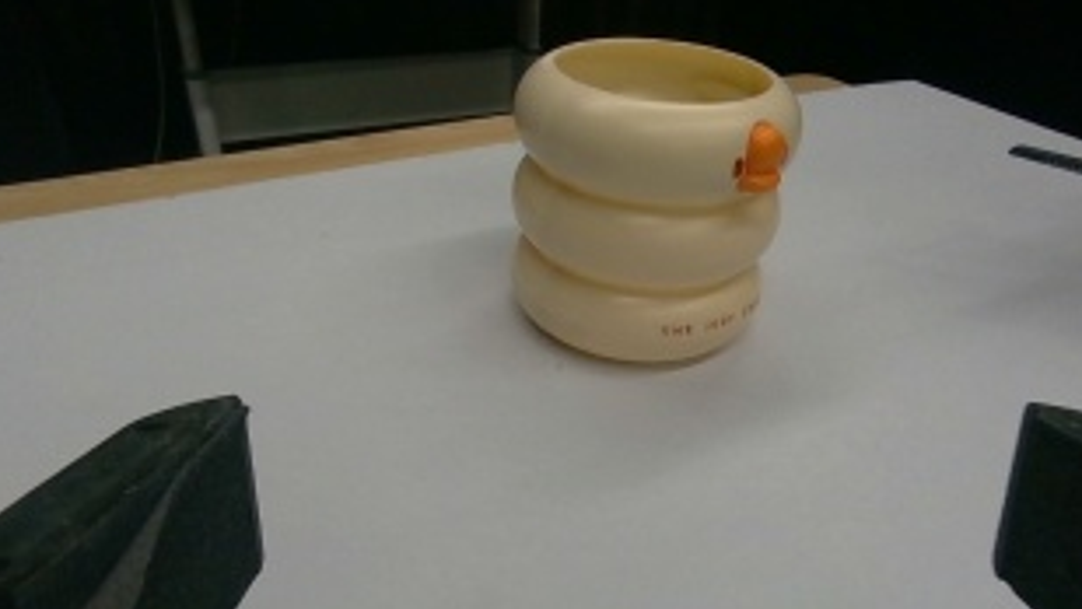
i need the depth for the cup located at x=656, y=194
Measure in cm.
24.6 centimetres
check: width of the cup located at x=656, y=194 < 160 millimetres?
yep
